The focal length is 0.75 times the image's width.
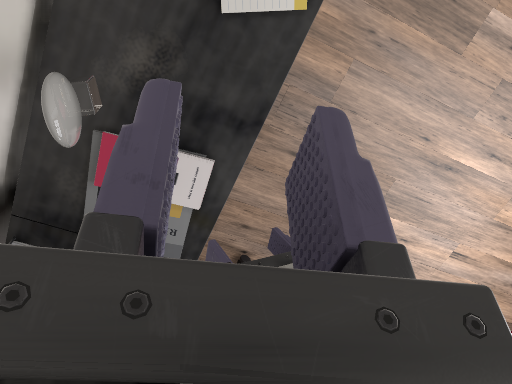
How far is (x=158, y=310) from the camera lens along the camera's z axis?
6.1cm

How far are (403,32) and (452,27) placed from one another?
18.4 cm

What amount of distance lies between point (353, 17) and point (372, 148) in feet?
1.725

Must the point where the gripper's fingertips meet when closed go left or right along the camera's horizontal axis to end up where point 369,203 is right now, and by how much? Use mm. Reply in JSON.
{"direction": "right", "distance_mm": 33}

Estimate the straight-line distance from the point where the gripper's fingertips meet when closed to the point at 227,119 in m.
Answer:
0.605

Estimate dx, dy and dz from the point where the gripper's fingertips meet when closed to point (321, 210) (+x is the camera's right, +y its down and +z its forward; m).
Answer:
(0.023, 0.023, -0.027)

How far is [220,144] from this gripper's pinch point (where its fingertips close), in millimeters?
623

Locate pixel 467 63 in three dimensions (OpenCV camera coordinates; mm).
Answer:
(811, -493, 1478)

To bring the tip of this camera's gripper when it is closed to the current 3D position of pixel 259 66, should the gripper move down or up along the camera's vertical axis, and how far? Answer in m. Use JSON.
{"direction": "up", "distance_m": 0.204}

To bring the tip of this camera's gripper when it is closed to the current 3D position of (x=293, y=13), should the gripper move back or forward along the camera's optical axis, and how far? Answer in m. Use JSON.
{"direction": "forward", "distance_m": 0.513}

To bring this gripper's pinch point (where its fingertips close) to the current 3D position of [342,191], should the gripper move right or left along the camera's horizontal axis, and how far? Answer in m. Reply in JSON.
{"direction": "right", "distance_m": 0.027}

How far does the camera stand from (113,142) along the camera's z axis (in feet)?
2.335

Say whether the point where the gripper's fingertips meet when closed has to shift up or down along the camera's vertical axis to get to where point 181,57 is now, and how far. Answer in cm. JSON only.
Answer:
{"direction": "up", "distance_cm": 21.2}

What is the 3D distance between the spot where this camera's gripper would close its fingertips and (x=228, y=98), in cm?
59.4

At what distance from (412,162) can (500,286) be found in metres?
1.028

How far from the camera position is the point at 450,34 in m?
1.417

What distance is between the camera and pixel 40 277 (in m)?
0.060

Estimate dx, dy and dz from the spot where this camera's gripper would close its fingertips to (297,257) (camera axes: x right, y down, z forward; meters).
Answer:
(0.018, 0.038, -0.010)

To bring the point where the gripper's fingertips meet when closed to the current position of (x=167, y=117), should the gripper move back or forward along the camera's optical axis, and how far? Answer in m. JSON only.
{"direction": "back", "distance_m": 0.029}

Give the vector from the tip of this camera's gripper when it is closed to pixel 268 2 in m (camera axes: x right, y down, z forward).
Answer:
(0.026, -0.289, 0.494)
